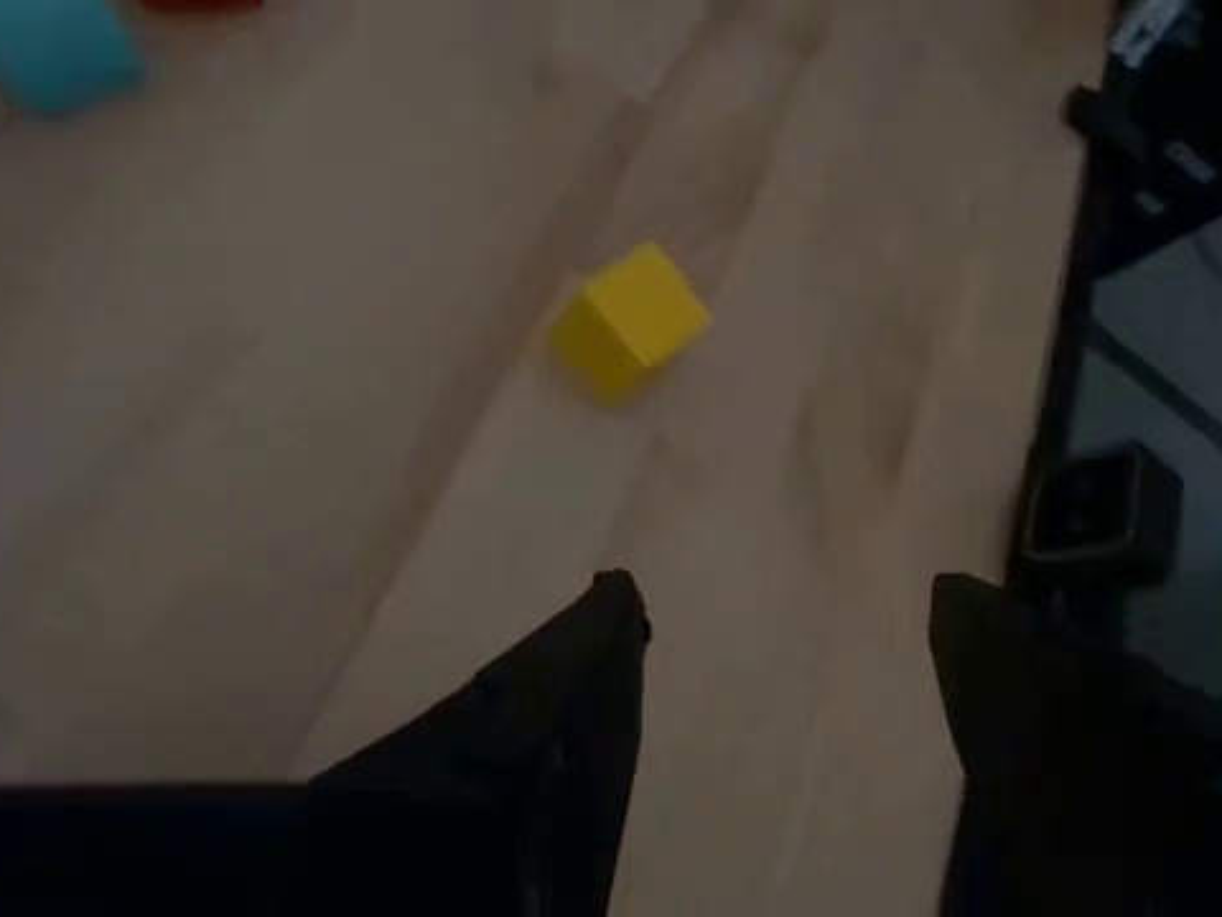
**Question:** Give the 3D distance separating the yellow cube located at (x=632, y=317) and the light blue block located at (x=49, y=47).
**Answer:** 156 mm

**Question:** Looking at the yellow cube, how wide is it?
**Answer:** 42 mm

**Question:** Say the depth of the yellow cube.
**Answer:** 236 mm

